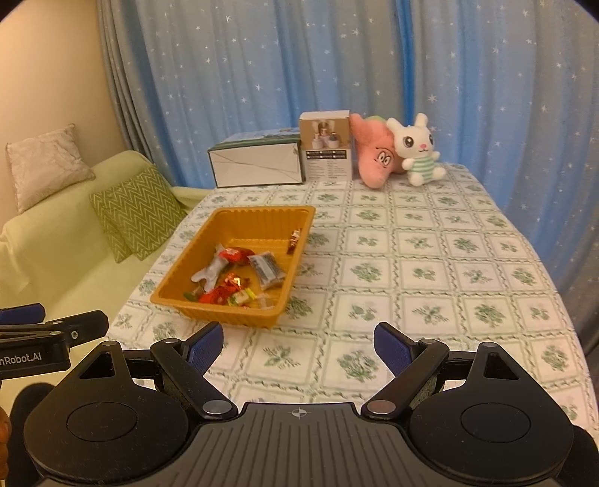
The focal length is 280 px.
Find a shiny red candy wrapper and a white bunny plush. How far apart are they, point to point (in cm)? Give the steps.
Shiny red candy wrapper: pixel (234, 254), depth ≈ 48.1 cm
White bunny plush: pixel (412, 141), depth ≈ 61.9 cm
Difference across the image ≈ 49.3 cm
Depth difference = 61.9 − 48.1 = 13.8 cm
Distance = √(difference across the image² + depth difference²) = √(49.3² + 13.8²) = 51.2 cm
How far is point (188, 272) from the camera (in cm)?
45.7
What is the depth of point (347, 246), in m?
0.52
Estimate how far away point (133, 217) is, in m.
1.16
